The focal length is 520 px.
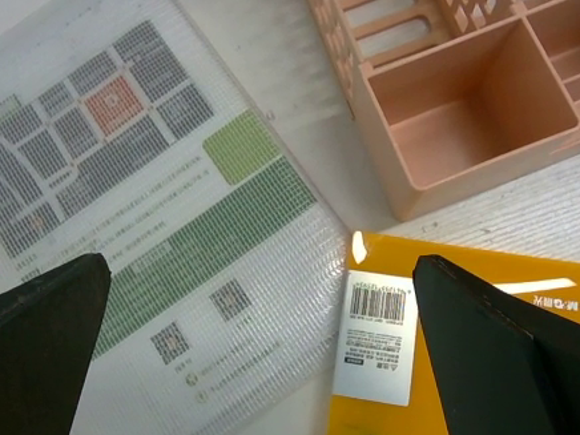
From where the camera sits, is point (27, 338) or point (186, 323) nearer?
point (27, 338)

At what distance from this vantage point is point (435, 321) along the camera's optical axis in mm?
133

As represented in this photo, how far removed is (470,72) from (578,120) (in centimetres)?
7.3

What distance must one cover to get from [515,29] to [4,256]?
13.14 inches

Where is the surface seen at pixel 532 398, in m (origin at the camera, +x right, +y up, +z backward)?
(0.038, -0.028, -0.082)

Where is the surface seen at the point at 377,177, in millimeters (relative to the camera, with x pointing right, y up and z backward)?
(54, 25, -327)

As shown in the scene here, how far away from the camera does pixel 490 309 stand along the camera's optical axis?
0.330 feet

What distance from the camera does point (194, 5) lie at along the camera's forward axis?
1.189 feet

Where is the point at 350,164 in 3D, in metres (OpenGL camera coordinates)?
(0.038, 0.034, -0.330)

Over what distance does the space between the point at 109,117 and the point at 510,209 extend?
0.266 m

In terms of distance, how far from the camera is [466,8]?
0.303 meters

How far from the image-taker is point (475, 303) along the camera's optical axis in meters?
0.105

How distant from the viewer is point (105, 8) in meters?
0.368

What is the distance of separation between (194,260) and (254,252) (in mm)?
38

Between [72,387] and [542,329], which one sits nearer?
[542,329]

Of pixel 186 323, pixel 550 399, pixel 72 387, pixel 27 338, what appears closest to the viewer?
pixel 550 399

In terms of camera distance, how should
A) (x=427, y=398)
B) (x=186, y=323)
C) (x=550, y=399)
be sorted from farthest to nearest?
(x=186, y=323)
(x=427, y=398)
(x=550, y=399)

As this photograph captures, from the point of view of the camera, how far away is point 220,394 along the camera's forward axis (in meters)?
0.310

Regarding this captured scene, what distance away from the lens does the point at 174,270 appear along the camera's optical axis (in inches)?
12.84

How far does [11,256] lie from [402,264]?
0.828ft

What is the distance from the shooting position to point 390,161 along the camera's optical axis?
26.7 cm

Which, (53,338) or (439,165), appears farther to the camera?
(439,165)

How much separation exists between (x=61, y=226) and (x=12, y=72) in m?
0.123
